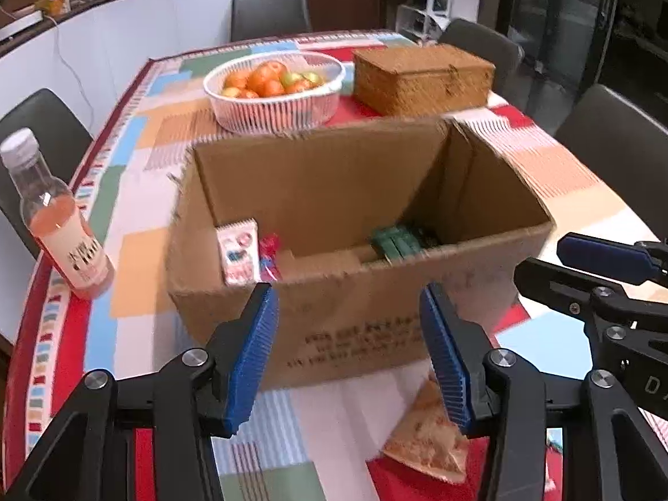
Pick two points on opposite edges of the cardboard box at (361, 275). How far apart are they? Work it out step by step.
Physical span ≈ 19.9 cm
Endpoints: (343, 126), (374, 370)
Apparent span = sqrt((374 - 343)^2 + (370 - 126)^2) = 246 px
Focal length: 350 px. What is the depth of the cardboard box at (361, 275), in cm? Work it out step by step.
Depth = focal length * physical span / apparent span = 350 * 19.9 / 246 = 28.3 cm
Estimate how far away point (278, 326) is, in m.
0.186
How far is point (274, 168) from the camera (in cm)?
28.8
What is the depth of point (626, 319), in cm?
8.2
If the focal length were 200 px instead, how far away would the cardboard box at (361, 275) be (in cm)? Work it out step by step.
Depth = focal length * physical span / apparent span = 200 * 19.9 / 246 = 16.2 cm
